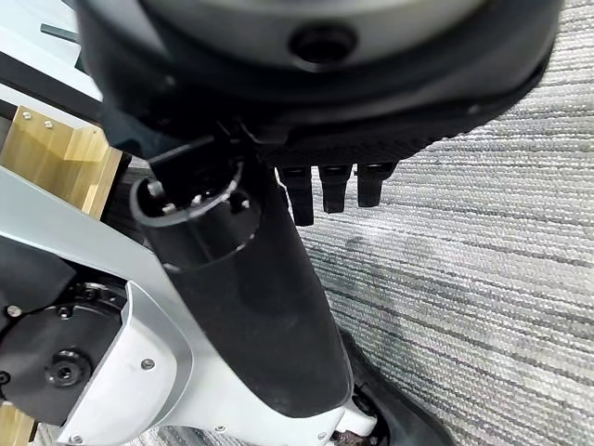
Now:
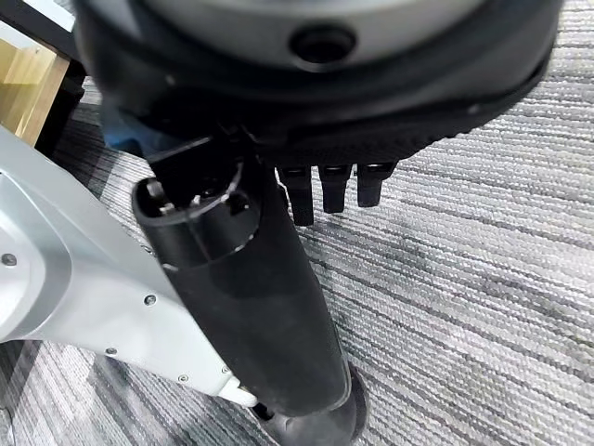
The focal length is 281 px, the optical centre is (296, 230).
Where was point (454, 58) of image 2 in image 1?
on the gripper
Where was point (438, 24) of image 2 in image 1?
on the gripper
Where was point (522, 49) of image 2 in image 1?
on the gripper
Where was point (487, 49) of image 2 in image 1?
on the gripper
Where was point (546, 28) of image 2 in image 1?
on the gripper
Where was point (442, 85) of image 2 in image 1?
on the gripper
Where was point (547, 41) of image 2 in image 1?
on the gripper
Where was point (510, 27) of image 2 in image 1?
on the gripper
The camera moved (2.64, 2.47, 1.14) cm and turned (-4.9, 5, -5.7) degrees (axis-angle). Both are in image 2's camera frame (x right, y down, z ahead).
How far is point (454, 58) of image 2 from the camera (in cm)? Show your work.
Match in image 1: it moves with the camera, so can't triangulate
Depth by eye ≈ 4.1 cm
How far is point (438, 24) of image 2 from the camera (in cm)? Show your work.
Match in image 1: it moves with the camera, so can't triangulate
Depth by eye ≈ 3.8 cm
